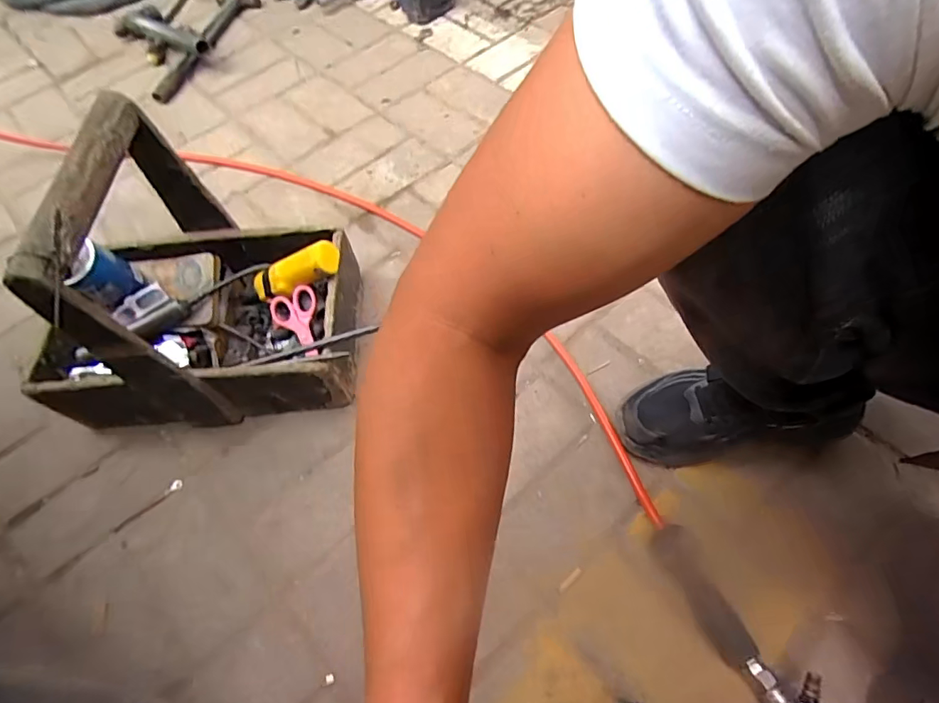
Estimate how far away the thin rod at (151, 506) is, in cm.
57.9
